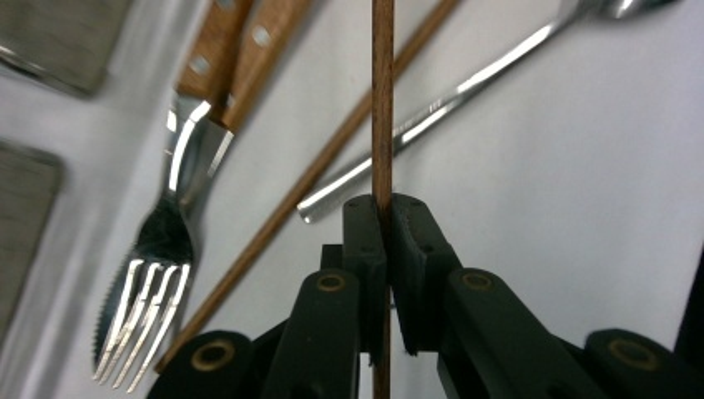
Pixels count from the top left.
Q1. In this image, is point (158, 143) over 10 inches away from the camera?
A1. nope

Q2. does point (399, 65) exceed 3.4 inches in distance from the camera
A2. yep

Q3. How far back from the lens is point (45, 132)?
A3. 5.9 inches

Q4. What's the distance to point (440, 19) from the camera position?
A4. 5.6 inches

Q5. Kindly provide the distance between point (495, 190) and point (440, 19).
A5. 2.8 inches

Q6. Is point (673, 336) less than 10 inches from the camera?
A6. yep

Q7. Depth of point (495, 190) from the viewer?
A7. 5.4 inches

